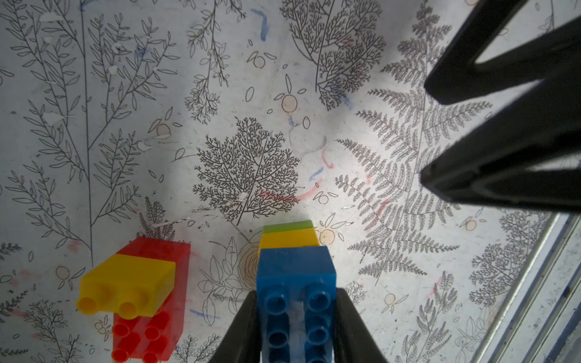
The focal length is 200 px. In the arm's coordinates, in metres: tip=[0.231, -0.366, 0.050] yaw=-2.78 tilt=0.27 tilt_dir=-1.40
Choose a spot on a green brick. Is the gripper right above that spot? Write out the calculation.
Green brick: at (301, 224)
Where the gripper would land: (294, 298)
Offset right in the picture ≈ 0.006 m
Offset up in the picture ≈ 0.019 m
Picture right, in the arm's axes = (cos(yaw), sin(yaw)) = (cos(-2.78), sin(-2.78)) = (-0.935, -0.354)
Picture up, in the arm's axes = (-sin(yaw), cos(yaw)) = (0.354, -0.935)
Move = offset right × picture right + offset up × picture up = 0.006 × (-0.935, -0.354) + 0.019 × (0.354, -0.935) = (0.001, -0.020) m
Target = tip + move = (0.231, -0.366) + (0.001, -0.020) = (0.232, -0.386) m
Length of the move = √(0.001² + (-0.020)²) = 0.02002 m
Lined up (within 0.02 m)? 0.02002 ≥ 0.02, so no
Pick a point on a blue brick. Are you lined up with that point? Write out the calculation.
Blue brick: at (297, 275)
Where the gripper would land: (294, 298)
Offset right in the picture ≈ 0.000 m
Offset up in the picture ≈ 0.020 m
Picture right, in the arm's axes = (cos(yaw), sin(yaw)) = (cos(-2.78), sin(-2.78)) = (-0.935, -0.354)
Picture up, in the arm's axes = (-sin(yaw), cos(yaw)) = (0.354, -0.935)
Move = offset right × picture right + offset up × picture up = 0.000 × (-0.935, -0.354) + 0.020 × (0.354, -0.935) = (0.007, -0.019) m
Target = tip + move = (0.231, -0.366) + (0.007, -0.019) = (0.238, -0.385) m
Length of the move = √(0.007² + (-0.019)²) = 0.02025 m
Lined up (within 0.02 m)? 0.02025 ≥ 0.02, so no
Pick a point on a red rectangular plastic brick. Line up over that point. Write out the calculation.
Red rectangular plastic brick: at (146, 338)
Where the gripper would land: (294, 298)
Offset right in the picture ≈ -0.085 m
Offset up in the picture ≈ -0.037 m
Picture right, in the arm's axes = (cos(yaw), sin(yaw)) = (cos(-2.78), sin(-2.78)) = (-0.935, -0.354)
Picture up, in the arm's axes = (-sin(yaw), cos(yaw)) = (0.354, -0.935)
Move = offset right × picture right + offset up × picture up = -0.085 × (-0.935, -0.354) + (-0.037) × (0.354, -0.935) = (0.066, 0.065) m
Target = tip + move = (0.231, -0.366) + (0.066, 0.065) = (0.297, -0.301) m
Length of the move = √(0.066² + 0.065²) = 0.093 m
Lined up before moving (within 0.02 m)? 0.093 ≥ 0.02, so no
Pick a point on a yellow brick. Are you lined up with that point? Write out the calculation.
Yellow brick: at (128, 286)
Where the gripper would land: (294, 298)
Offset right in the picture ≈ -0.074 m
Offset up in the picture ≈ 0.008 m
Picture right, in the arm's axes = (cos(yaw), sin(yaw)) = (cos(-2.78), sin(-2.78)) = (-0.935, -0.354)
Picture up, in the arm's axes = (-sin(yaw), cos(yaw)) = (0.354, -0.935)
Move = offset right × picture right + offset up × picture up = -0.074 × (-0.935, -0.354) + 0.008 × (0.354, -0.935) = (0.072, 0.019) m
Target = tip + move = (0.231, -0.366) + (0.072, 0.019) = (0.303, -0.347) m
Length of the move = √(0.072² + 0.019²) = 0.074 m
Lined up (within 0.02 m)? 0.074 ≥ 0.02, so no
